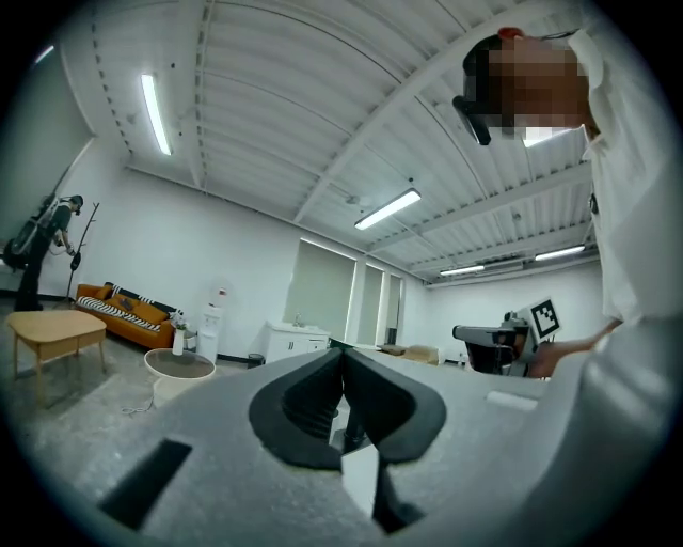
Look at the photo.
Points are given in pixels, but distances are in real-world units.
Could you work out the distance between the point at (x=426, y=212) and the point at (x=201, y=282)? 391 centimetres.
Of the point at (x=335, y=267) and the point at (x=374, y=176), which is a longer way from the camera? The point at (x=335, y=267).
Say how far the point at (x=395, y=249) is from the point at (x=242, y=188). 358 centimetres.
